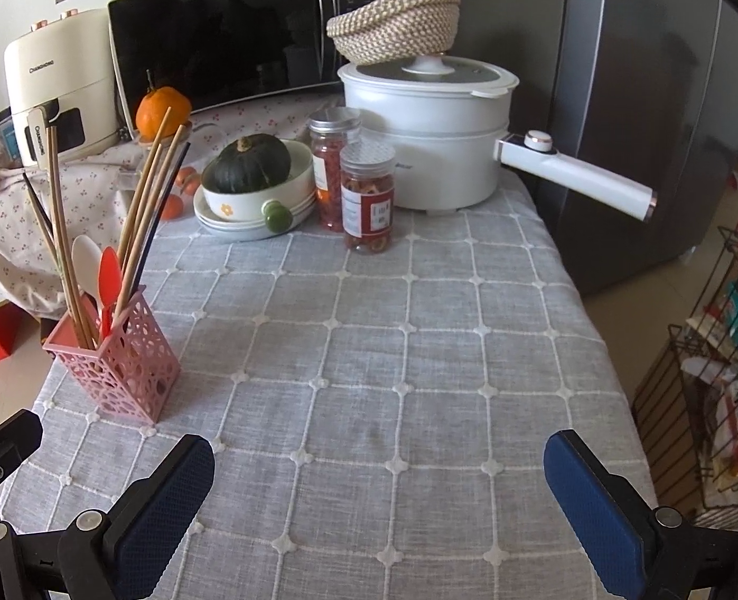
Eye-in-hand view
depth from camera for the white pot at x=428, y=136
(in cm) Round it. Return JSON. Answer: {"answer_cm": 42}
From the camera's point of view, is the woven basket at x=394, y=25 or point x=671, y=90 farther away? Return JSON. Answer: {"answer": "point x=671, y=90"}
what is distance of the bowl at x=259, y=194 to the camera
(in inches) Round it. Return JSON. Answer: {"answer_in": 17}
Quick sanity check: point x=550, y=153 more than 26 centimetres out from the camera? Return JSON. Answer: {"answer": true}
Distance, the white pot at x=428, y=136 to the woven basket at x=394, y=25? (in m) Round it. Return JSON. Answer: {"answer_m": 0.15}
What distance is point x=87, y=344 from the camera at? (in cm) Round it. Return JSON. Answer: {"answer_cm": 27}
